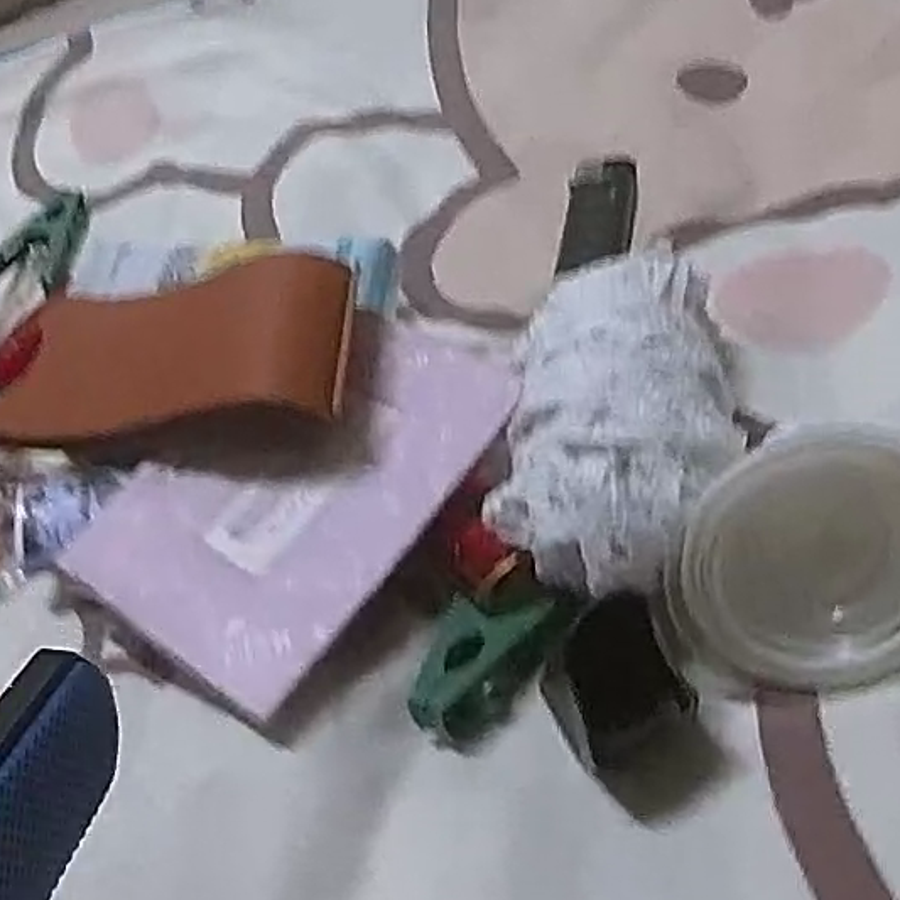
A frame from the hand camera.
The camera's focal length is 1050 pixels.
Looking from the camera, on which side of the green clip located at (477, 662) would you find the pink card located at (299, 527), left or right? left
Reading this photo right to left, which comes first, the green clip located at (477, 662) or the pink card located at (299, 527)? the green clip
